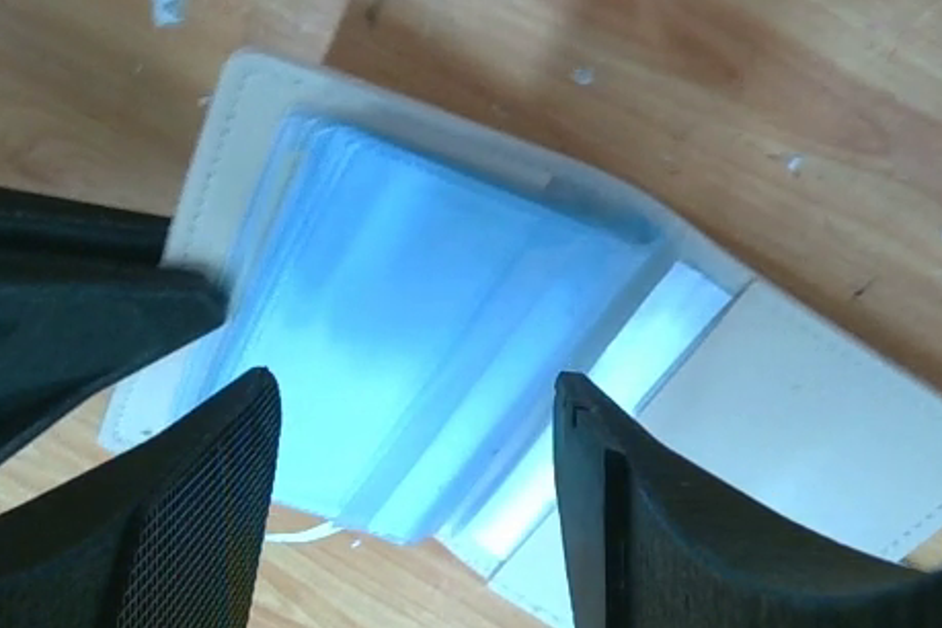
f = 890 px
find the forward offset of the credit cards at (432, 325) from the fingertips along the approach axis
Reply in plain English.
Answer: It's 1.7 cm.
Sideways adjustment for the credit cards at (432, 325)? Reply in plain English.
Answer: 0.2 cm to the right or so.
